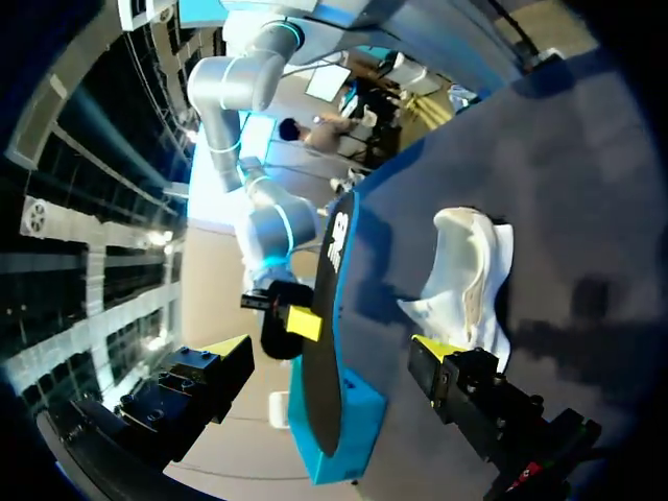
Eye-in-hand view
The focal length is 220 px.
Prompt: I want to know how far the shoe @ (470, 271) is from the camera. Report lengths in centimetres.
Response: 27.5

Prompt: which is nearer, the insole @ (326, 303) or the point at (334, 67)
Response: insole @ (326, 303)

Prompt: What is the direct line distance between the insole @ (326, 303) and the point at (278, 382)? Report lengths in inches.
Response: 104.0

